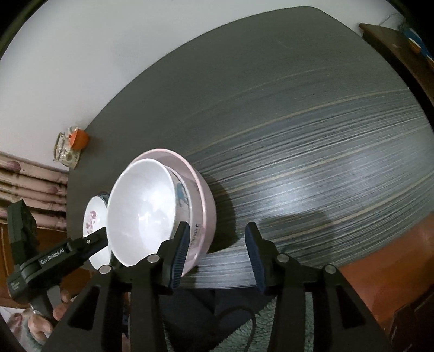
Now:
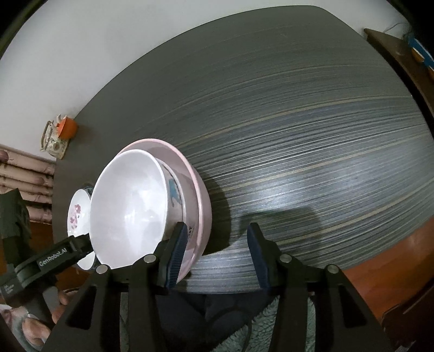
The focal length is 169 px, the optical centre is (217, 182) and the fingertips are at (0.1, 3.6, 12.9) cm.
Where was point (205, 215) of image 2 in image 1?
[210, 216]
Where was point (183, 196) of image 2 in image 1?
[190, 199]
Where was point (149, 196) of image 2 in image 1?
[160, 200]
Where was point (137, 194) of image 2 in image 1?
[149, 199]
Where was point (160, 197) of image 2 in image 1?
[170, 200]
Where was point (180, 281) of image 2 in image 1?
[188, 279]
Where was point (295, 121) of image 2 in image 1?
[294, 124]
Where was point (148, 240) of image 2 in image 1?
[159, 239]
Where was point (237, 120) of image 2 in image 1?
[240, 126]
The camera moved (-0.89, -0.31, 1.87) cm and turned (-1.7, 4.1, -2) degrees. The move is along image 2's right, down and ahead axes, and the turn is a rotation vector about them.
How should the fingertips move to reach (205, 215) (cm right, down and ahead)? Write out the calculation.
In image 1: (210, 216)
Lens distortion: small
Without the rotation = (210, 216) rotated by (1.7, -4.1, 2) degrees = (197, 211)
Shift in x = 197 - 205 = -8 px, too small to triangulate
Depth by eye ~ 13.9 cm
Right of the camera = (x - centre x) * depth / focal length = (205 - 217) * 13.9 / 169 = -1.0 cm
Down from the camera = (y - centre y) * depth / focal length = (215 - 182) * 13.9 / 169 = 2.7 cm
From the fingertips = (right, down, depth) - fingertips = (-1.0, 2.7, 13.9) - (0.1, 3.6, 12.9) = (-1.1, -0.9, 1.0) cm
Between the fingers? maybe
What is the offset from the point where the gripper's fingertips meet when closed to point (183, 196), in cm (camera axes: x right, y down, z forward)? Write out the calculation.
In image 1: (190, 199)
Lens distortion: small
Without the rotation = (190, 199) rotated by (1.7, -4.1, 2) degrees = (177, 193)
Shift in x = 177 - 183 = -6 px, too small to triangulate
Depth by eye ~ 12.4 cm
Right of the camera = (x - centre x) * depth / focal length = (183 - 217) * 12.4 / 169 = -2.5 cm
Down from the camera = (y - centre y) * depth / focal length = (196 - 182) * 12.4 / 169 = 1.0 cm
From the fingertips = (right, down, depth) - fingertips = (-2.5, 1.0, 12.4) - (0.1, 3.6, 12.9) = (-2.6, -2.6, -0.5) cm
Between the fingers? no
